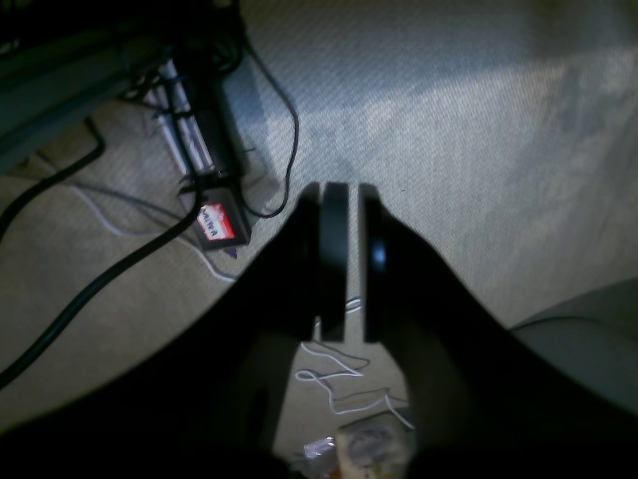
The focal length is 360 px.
> Give a pixel on a red label, and its distance along the optical axis in mm.
(222, 226), 681 mm
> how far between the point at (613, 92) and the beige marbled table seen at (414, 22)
Not in the image.
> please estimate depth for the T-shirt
Not in this picture.
